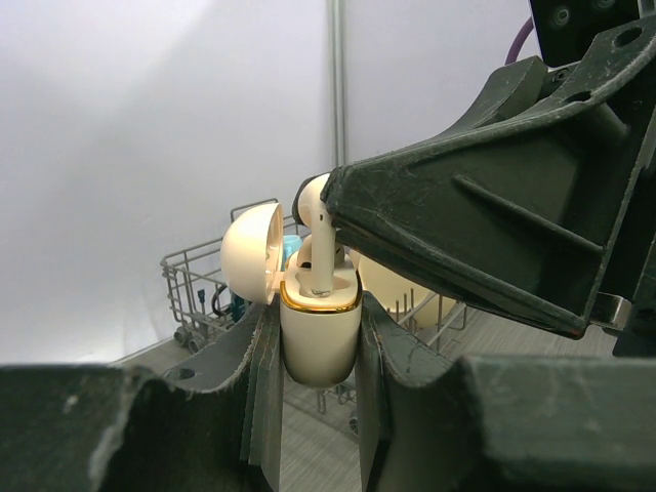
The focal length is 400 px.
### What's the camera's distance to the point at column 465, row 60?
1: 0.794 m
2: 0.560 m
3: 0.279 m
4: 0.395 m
1

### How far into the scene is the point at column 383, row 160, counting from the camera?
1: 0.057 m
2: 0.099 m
2

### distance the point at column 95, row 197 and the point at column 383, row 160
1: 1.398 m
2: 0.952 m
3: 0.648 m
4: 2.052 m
3

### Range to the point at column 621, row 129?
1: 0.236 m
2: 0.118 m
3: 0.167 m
2

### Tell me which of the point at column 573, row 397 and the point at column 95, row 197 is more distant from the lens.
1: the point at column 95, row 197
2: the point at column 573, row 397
1

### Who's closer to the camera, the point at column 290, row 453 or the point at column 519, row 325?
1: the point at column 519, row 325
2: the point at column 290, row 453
2

